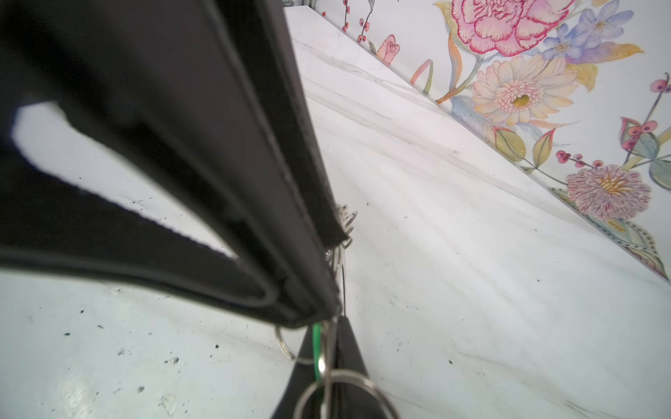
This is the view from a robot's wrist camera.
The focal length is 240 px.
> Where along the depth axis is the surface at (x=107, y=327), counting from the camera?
0.181 meters
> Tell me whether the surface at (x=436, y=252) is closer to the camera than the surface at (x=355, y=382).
no
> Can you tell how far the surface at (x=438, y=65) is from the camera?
0.466 meters
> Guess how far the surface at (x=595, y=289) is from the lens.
0.292 meters
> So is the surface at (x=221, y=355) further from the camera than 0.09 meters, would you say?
yes
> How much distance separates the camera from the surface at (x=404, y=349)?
0.214 meters
